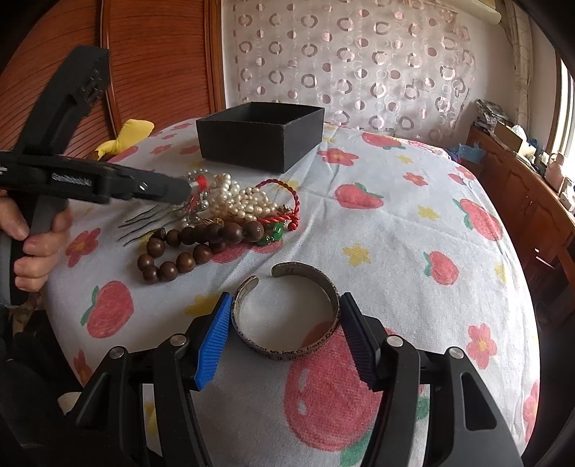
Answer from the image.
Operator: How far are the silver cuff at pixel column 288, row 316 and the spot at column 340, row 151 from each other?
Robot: ~25.5 centimeters
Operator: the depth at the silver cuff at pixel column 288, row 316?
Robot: Approximately 12.2 centimeters.
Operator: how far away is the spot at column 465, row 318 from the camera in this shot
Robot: It's about 11.2 centimeters away.
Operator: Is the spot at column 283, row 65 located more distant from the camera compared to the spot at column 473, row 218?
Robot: yep
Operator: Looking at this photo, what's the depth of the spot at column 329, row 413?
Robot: The spot at column 329, row 413 sits about 8.2 centimeters away.
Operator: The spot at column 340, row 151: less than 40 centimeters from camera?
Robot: yep
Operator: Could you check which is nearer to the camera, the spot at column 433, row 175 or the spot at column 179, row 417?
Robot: That's the spot at column 179, row 417.
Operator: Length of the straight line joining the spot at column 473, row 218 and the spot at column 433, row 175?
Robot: Roughly 9.7 centimeters.
